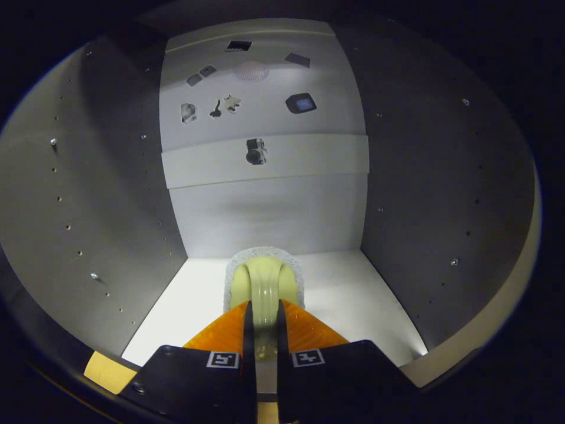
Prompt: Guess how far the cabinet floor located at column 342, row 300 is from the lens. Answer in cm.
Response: 22.9 cm

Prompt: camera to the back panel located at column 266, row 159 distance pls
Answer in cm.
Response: 29.5 cm

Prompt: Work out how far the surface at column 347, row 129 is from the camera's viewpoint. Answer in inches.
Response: 11.2 in

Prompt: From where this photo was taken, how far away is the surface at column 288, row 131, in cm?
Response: 28.5 cm

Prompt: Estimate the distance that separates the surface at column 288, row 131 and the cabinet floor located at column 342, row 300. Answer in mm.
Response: 300 mm

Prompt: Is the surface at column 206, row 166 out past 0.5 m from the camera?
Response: No

